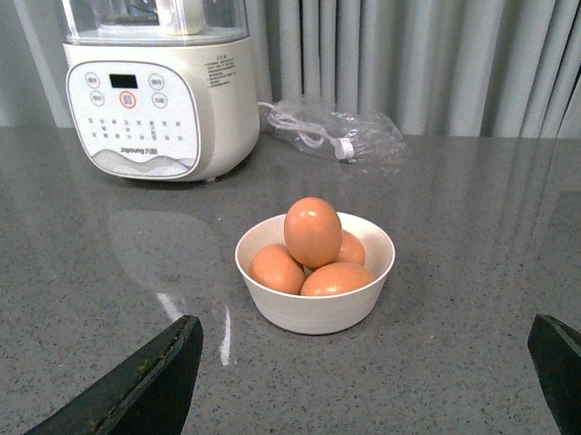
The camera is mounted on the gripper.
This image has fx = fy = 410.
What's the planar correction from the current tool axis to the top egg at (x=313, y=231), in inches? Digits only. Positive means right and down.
-0.6, 2.6
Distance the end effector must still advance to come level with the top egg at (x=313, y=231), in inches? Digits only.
6.5
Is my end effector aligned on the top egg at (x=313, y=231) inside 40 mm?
No
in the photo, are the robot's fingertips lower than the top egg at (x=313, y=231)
Yes
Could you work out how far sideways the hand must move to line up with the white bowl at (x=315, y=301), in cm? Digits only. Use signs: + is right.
-1.4
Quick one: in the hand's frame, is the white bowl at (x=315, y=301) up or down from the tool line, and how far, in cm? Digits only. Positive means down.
9.6
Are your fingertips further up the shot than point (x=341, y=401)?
Yes
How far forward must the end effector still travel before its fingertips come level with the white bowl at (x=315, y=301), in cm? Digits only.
12.7
